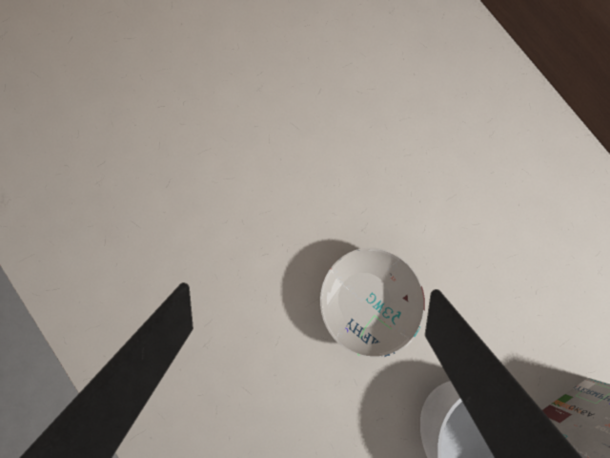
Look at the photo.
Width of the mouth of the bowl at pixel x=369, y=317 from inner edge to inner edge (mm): 118 millimeters
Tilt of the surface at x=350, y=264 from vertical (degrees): 41°
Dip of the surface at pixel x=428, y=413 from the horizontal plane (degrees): 79°
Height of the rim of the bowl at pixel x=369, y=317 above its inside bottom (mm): 37 millimeters
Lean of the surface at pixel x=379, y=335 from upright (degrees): 45°
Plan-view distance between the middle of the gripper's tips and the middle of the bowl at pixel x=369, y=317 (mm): 100 millimeters
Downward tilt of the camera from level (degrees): 79°
